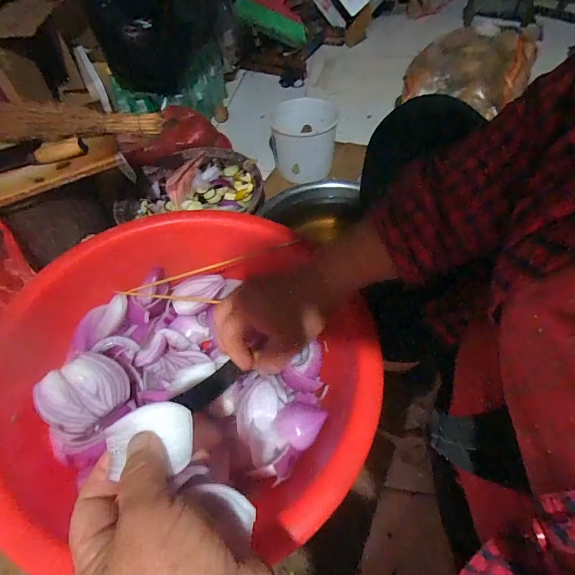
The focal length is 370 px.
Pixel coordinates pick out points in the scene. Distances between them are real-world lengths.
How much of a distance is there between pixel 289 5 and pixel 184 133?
859mm

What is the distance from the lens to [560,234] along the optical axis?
176 mm

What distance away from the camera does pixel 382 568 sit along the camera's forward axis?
0.508 m

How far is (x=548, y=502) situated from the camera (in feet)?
0.502

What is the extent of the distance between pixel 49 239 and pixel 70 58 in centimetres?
53.0

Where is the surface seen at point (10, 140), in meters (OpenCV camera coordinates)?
(-0.528, -0.280, 0.671)

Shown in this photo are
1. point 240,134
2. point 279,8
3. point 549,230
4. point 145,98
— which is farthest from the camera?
point 279,8

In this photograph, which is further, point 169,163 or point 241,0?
point 241,0

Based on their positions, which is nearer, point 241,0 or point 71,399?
point 71,399

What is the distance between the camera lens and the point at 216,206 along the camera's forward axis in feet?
2.678

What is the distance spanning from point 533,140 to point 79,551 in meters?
0.371

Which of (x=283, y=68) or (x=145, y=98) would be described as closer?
(x=145, y=98)

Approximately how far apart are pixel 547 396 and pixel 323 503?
0.581 ft

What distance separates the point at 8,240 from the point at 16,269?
5.7 centimetres

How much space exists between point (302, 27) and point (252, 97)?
467mm

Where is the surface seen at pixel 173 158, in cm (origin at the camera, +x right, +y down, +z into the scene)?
(-29.4, -33.3, 92.2)

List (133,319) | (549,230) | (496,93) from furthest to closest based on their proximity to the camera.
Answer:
(496,93)
(133,319)
(549,230)

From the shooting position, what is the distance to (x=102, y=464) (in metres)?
0.218

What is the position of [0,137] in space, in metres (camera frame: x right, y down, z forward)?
(-0.543, -0.285, 0.665)

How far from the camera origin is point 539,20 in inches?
56.06

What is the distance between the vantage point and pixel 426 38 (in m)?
1.699

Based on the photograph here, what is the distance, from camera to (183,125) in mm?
915

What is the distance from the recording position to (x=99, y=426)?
0.352 metres
